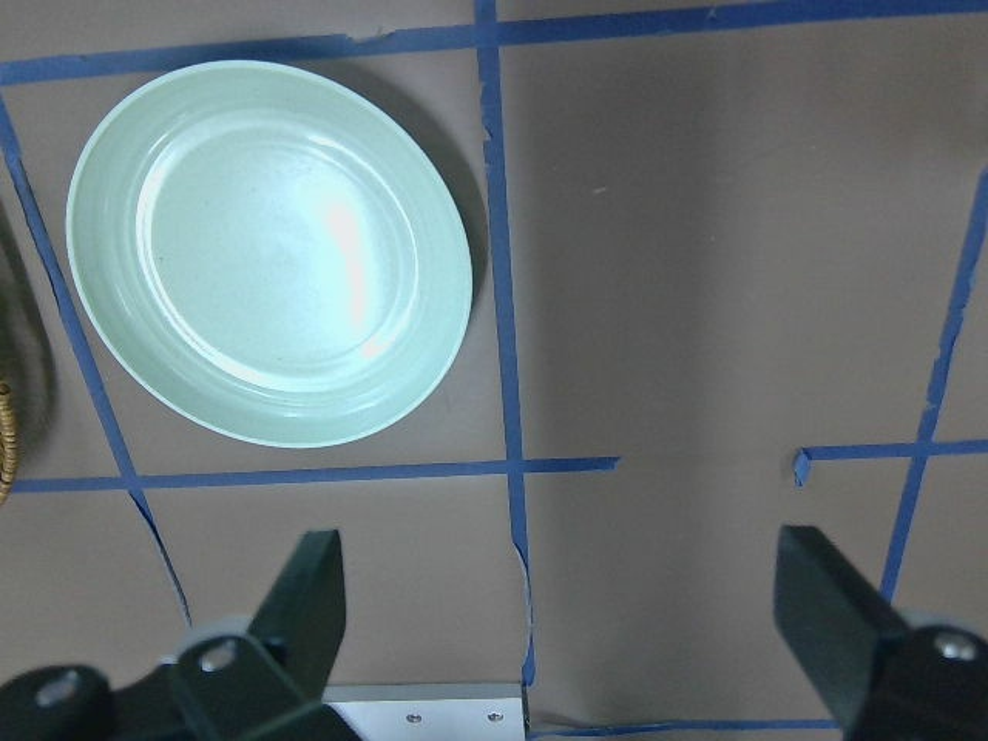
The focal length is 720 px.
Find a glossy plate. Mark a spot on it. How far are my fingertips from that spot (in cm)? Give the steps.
Where the fingertips would meet: pixel (557, 544), depth ≈ 15.9 cm
Glossy plate: pixel (269, 253), depth ≈ 36.5 cm
Forward = object depth - fingertip depth = 36.5 - 15.9 = 20.6 cm
Right of the fingertips ≈ -13.1 cm
Down from the fingertips ≈ -9.7 cm
Total distance = sqrt(forward^2 + right^2 + down^2) = sqrt(20.6^2 + (-13.1)^2 + (-9.7)^2) = 26.3 cm
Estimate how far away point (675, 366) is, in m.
0.395
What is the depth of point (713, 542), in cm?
45.3
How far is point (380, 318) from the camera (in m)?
0.379
